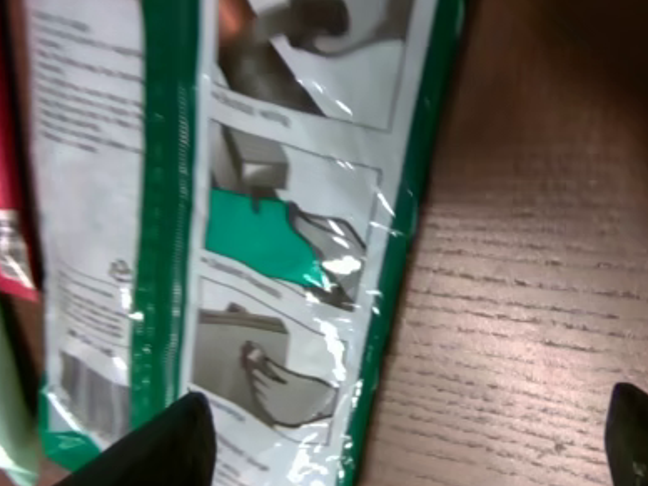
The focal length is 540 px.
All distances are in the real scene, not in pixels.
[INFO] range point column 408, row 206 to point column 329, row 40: 0.042 m.
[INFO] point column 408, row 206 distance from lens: 0.130 m.
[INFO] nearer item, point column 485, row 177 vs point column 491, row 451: Point column 485, row 177.
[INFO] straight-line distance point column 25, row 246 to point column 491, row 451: 0.183 m.
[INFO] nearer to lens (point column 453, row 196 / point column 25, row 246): Point column 453, row 196.
